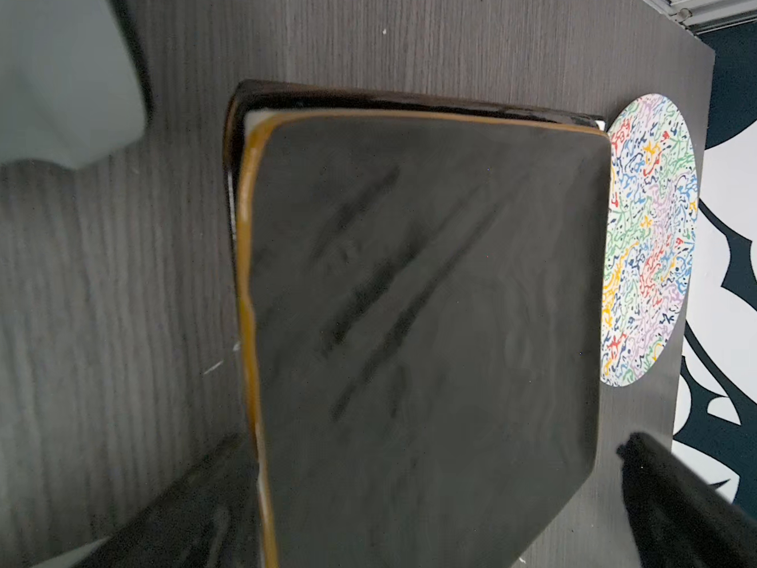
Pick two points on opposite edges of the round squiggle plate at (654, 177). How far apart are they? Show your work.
Real span ≈ 25.5 cm
Edge pixels: (643, 374), (657, 94)
Span in the image = √((657 − 643)² + (374 − 94)²) = 280 px
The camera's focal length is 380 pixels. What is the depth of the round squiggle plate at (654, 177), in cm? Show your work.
Distance from the camera = focal length × real span / span in the image = 380 × 25.5 / 280 = 34.6 cm
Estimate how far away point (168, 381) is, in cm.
13.8
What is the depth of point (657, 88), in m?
0.370
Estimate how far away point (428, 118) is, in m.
0.134
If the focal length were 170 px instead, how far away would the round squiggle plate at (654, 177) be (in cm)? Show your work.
Distance from the camera = focal length × real span / span in the image = 170 × 25.5 / 280 = 15.5 cm
